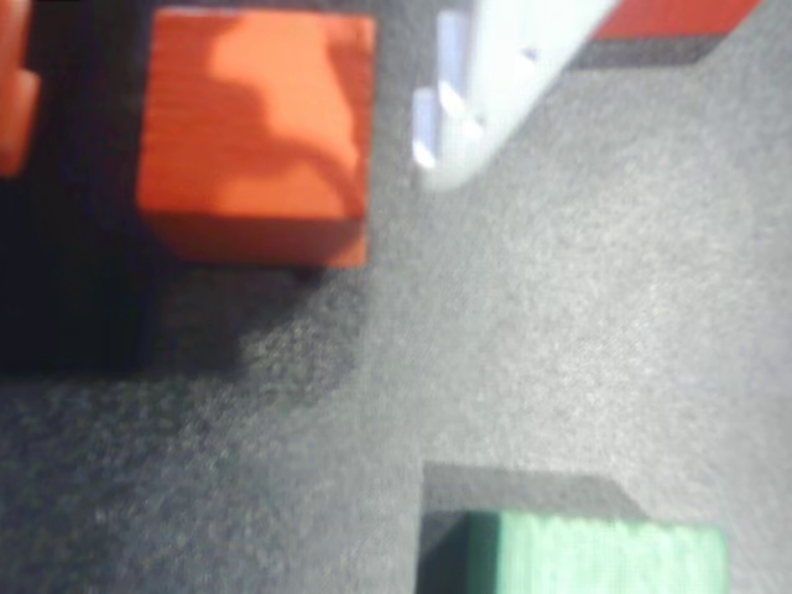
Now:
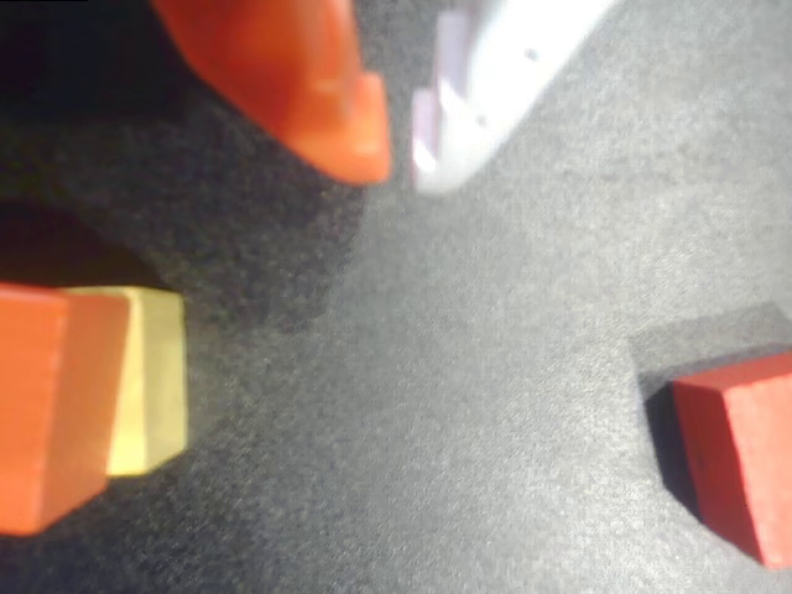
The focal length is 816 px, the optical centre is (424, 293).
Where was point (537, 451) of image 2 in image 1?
out of view
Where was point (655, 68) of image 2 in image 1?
out of view
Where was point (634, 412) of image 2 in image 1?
out of view
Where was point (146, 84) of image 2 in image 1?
out of view
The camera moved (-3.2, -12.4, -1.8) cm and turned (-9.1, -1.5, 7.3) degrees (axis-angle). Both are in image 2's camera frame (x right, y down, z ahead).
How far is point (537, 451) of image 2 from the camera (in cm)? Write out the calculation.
In image 1: out of view, so can't triangulate
Depth: about 16.2 cm
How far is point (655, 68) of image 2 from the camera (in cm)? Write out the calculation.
In image 1: out of view, so can't triangulate
Depth: about 16.8 cm
